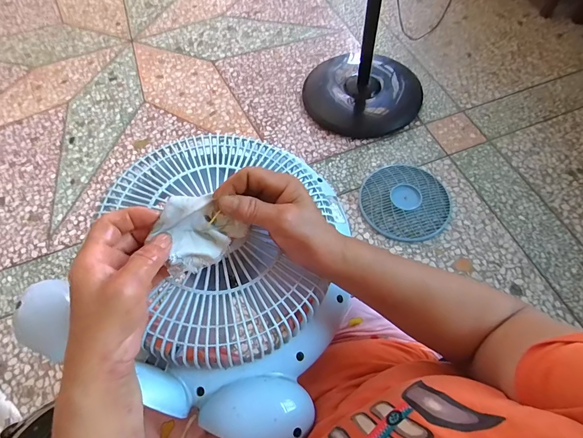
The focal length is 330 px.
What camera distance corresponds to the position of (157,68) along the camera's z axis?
1372 millimetres

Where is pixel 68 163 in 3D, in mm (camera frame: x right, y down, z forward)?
(-775, -192, 1160)

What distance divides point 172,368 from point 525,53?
4.901 ft

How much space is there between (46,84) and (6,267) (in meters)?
0.809

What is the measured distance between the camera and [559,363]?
240 millimetres

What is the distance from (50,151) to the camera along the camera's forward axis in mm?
1194

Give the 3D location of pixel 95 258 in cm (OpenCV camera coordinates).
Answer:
(-15.0, 3.0, 25.6)

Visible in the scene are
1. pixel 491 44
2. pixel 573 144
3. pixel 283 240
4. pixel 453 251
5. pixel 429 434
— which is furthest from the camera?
pixel 491 44

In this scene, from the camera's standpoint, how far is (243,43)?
4.599 ft

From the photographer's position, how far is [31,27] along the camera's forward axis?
5.193 ft

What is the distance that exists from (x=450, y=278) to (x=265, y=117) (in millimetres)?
993

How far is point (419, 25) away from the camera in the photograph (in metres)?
1.355

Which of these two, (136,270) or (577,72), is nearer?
(136,270)

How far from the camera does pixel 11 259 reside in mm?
1002

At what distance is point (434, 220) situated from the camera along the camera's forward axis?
955mm

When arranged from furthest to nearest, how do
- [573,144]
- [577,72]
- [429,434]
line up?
[577,72]
[573,144]
[429,434]

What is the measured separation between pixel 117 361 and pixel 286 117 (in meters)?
1.067

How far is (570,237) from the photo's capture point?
90.0 cm

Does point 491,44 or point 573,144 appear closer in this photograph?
point 573,144

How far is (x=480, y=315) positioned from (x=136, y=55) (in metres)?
1.589

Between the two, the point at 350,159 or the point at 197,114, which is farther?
the point at 197,114

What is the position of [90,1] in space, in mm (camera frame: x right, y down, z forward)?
(-986, -1068, 1639)

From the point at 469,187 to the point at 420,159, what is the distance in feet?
0.552
